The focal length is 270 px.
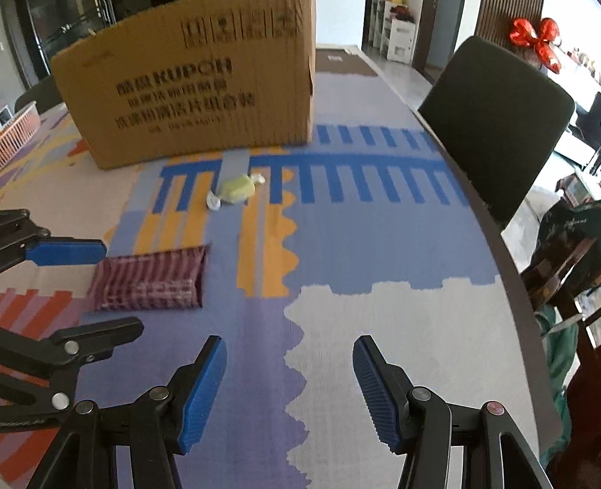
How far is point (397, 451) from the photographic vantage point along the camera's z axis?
0.058 metres

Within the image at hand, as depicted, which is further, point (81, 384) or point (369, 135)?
point (369, 135)

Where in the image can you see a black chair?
[501, 114]

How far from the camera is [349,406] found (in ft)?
0.397

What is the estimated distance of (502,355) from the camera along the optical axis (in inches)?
5.21

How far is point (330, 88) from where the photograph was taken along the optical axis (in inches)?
13.10

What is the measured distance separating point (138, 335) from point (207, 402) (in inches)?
2.83

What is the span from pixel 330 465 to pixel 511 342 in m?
0.143

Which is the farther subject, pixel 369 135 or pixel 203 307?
pixel 369 135

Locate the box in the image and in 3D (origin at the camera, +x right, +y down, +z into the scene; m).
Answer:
(198,93), at (-0.080, -0.124, 0.183)

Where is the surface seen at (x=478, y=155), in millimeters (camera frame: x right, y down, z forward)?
(417, -217, 513)

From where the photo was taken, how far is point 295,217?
193 millimetres

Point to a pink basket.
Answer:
(7, 141)

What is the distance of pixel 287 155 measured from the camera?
235 mm

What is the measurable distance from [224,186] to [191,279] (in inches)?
3.14

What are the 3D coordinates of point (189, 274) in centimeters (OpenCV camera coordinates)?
(-6.8, 1.8, 15.6)

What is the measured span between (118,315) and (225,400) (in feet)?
0.304

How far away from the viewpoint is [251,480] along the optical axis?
3.76 inches

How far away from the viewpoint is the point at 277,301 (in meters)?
0.156
